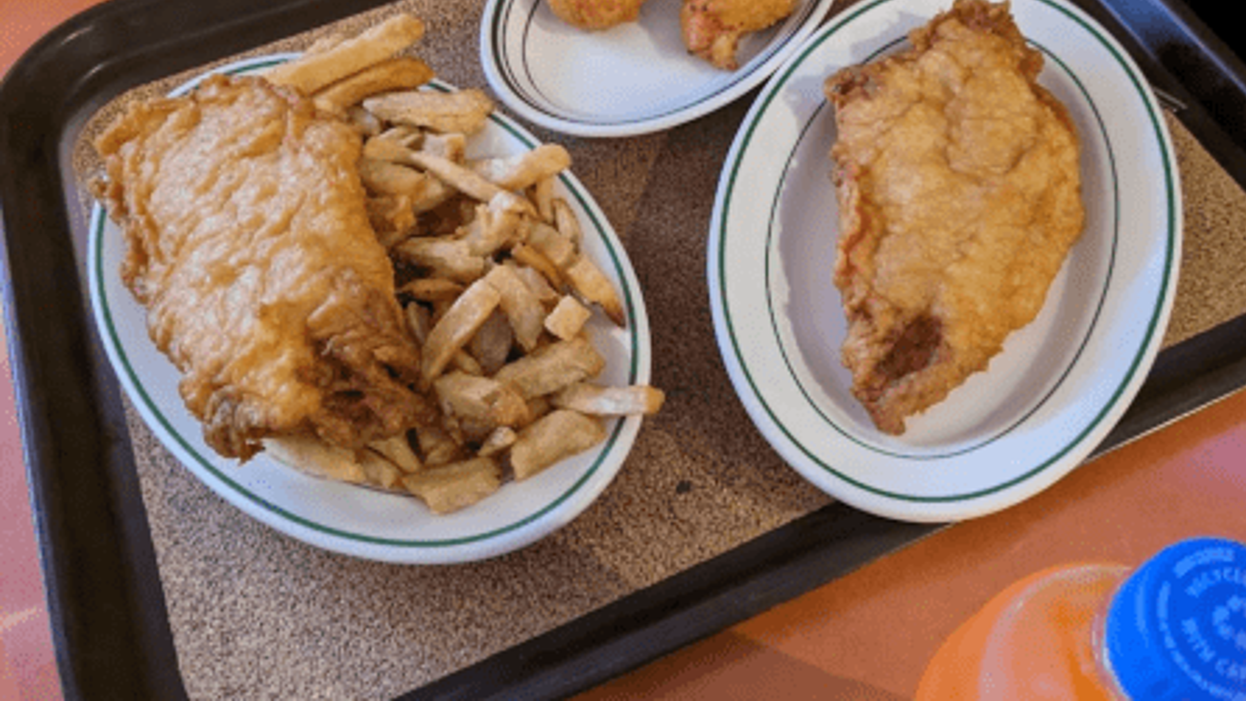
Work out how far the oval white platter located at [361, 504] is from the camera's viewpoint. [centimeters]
About 48.6 centimeters from the camera.
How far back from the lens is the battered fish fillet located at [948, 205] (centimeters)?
The camera is 52.3 centimeters from the battered fish fillet located at [948, 205].
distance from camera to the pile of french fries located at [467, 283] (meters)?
I'd estimate 0.510 meters.
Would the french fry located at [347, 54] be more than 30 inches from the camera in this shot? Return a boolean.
False
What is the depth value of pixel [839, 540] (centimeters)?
Roughly 50.8 centimeters from the viewpoint.
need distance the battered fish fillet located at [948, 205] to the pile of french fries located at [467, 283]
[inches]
roughly 7.3 inches
